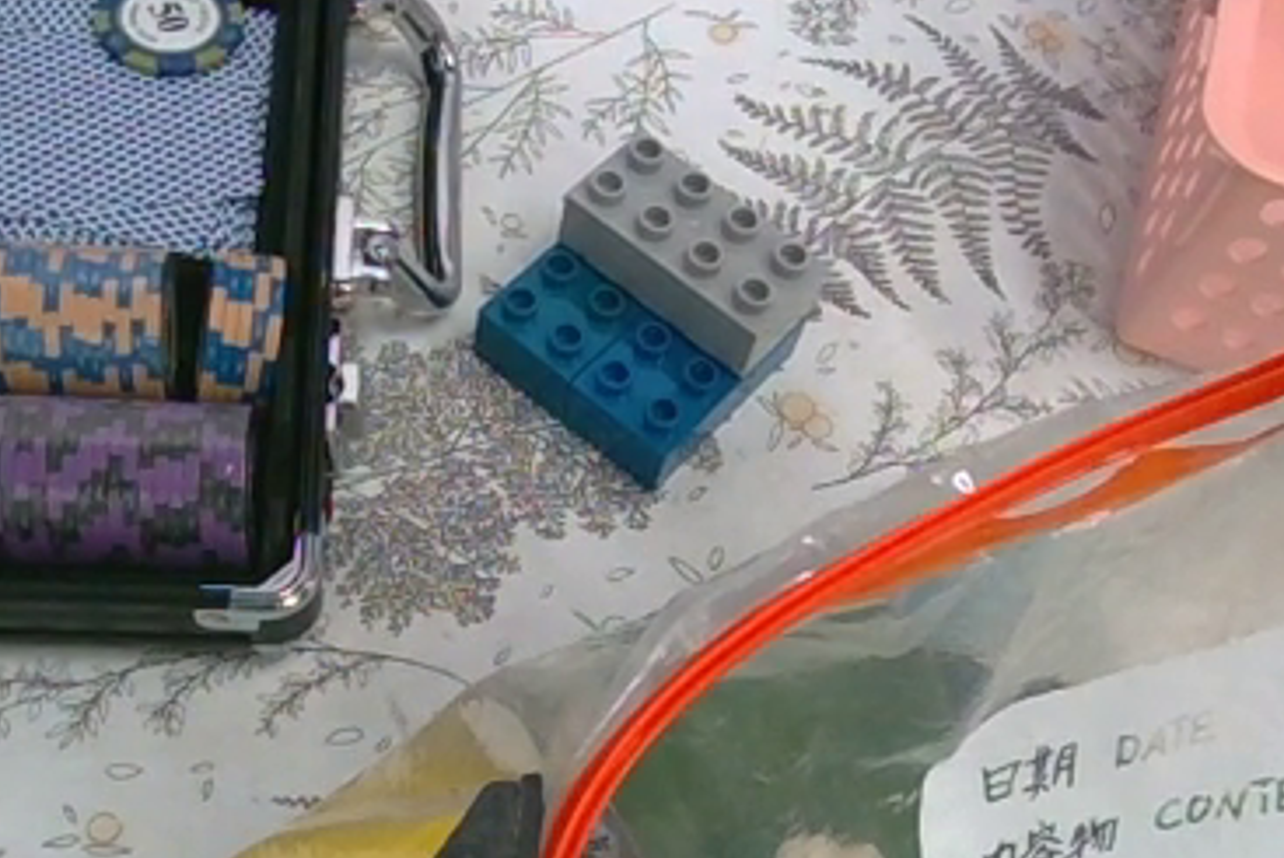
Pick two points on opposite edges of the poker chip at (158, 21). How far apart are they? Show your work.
Actual size ≈ 4.0 cm
Edge pixels: (92, 21), (243, 21)
Size in pixels = 243 - 92 = 151 px
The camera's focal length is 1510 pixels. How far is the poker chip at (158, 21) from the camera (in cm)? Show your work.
Distance = focal length × actual size / size in pixels = 1510 × 4.0 / 151 = 40.0 cm
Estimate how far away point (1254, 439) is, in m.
0.15
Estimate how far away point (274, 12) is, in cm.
42.2
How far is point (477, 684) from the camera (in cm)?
36.1
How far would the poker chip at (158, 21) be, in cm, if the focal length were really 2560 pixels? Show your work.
Distance = focal length × actual size / size in pixels = 2560 × 4.0 / 151 = 67.8 cm
